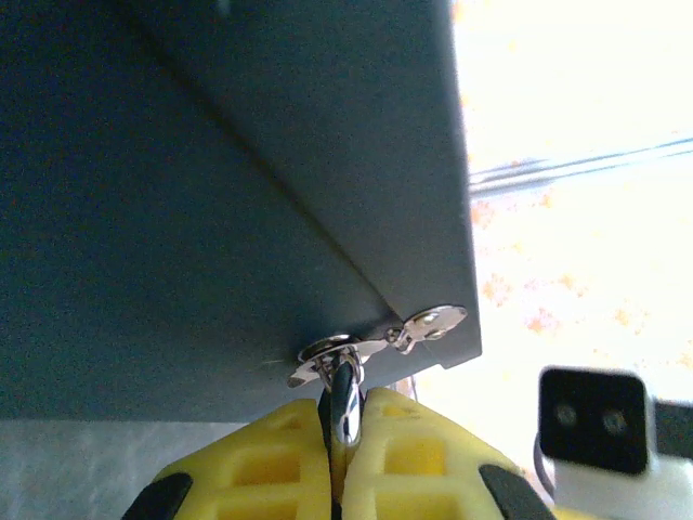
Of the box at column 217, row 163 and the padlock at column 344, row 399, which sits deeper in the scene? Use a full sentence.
Of the box at column 217, row 163 and the padlock at column 344, row 399, the camera is farther from the padlock.
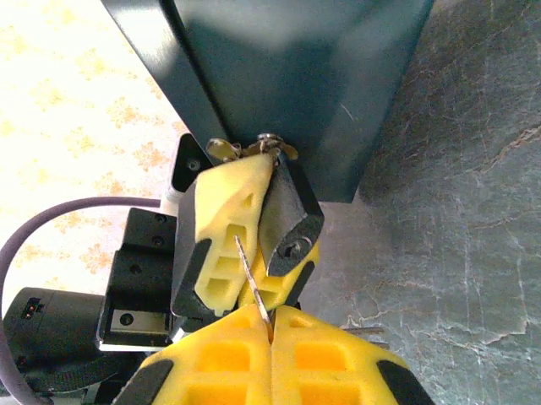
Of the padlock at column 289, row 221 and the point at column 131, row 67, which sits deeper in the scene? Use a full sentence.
Of the padlock at column 289, row 221 and the point at column 131, row 67, the camera is farther from the point at column 131, row 67.
